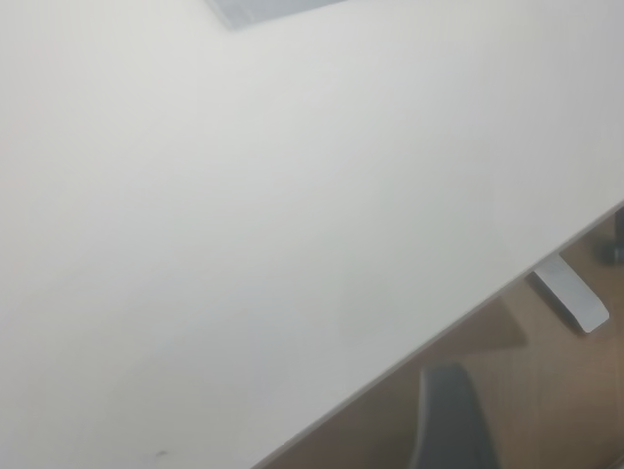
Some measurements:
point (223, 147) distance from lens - 43.3 cm.
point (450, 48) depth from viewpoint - 49.3 cm.
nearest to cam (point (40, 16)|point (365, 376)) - Point (365, 376).
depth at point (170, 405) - 35.5 cm.
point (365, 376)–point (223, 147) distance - 16.5 cm.
